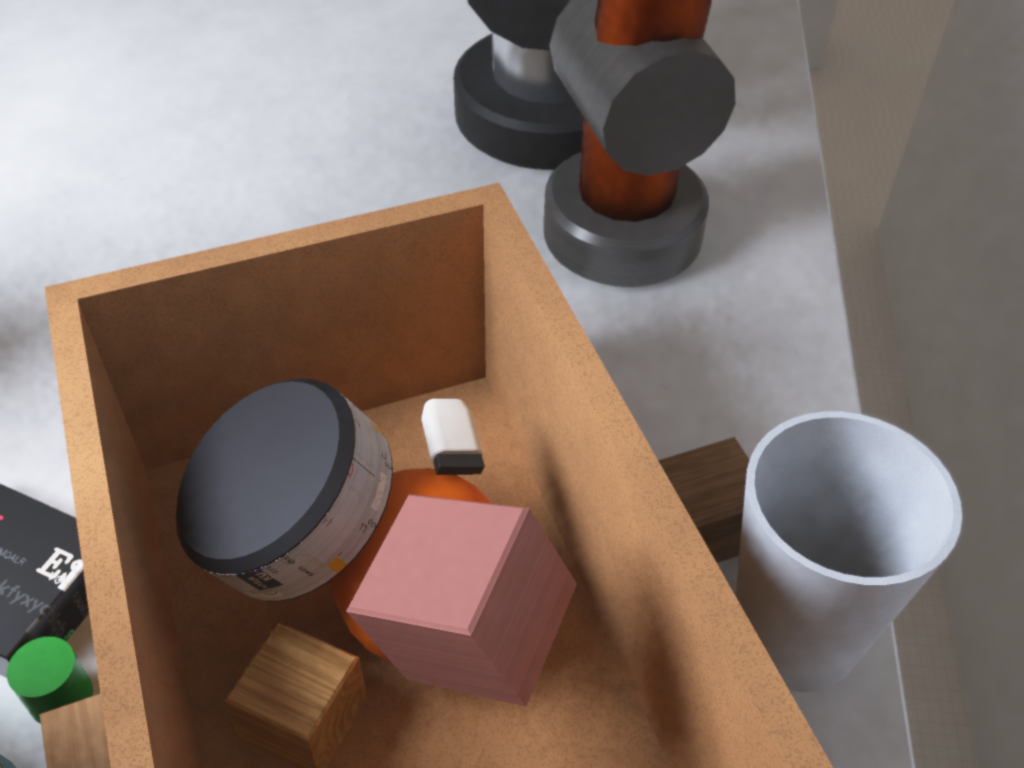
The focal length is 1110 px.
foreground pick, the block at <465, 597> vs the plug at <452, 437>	the block
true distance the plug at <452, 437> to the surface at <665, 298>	0.217 metres
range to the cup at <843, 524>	0.471 metres
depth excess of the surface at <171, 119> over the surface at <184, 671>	0.263 metres
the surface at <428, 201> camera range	0.498 metres
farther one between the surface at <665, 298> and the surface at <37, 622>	the surface at <665, 298>
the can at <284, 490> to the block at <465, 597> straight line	0.097 metres
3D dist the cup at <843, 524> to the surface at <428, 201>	0.228 metres
